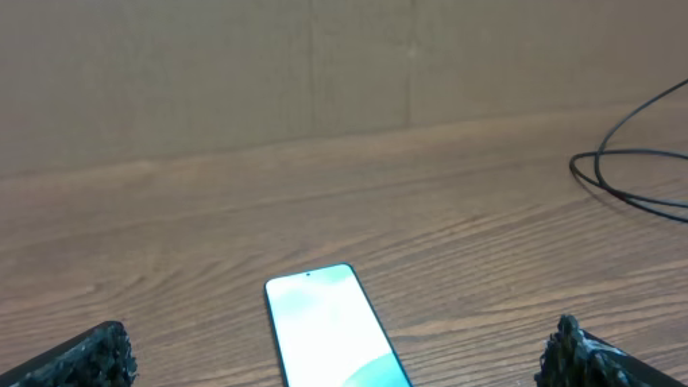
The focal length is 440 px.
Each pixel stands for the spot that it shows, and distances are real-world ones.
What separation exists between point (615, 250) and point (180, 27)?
0.523 metres

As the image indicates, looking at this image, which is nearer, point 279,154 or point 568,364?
point 568,364

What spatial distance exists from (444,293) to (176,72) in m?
0.413

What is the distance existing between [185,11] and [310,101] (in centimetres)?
19.0

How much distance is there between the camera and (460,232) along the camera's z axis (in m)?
0.427

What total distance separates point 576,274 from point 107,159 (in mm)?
550

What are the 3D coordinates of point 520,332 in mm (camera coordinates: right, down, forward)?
(129, 101, 318)

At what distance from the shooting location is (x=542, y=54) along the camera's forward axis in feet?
2.228

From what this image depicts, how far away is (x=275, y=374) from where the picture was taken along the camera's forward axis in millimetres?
291

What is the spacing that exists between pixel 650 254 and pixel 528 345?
7.08 inches

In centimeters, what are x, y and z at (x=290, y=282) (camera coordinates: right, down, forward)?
(-4.3, 7.2, 35.4)

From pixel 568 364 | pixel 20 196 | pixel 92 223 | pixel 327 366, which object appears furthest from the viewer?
pixel 20 196

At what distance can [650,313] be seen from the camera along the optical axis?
0.330 meters

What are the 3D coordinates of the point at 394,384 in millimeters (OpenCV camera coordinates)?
(32, 119, 272)

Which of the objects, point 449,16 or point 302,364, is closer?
point 302,364

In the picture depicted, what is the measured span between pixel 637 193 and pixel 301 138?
1.383 ft

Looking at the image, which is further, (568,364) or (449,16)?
(449,16)

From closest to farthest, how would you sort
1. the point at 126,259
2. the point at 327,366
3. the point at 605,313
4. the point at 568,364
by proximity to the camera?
the point at 568,364 → the point at 327,366 → the point at 605,313 → the point at 126,259

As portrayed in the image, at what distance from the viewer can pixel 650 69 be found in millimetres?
755

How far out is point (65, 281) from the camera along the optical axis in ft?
1.229

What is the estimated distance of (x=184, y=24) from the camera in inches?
20.44

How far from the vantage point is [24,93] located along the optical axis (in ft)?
1.649

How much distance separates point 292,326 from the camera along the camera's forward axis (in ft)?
1.035
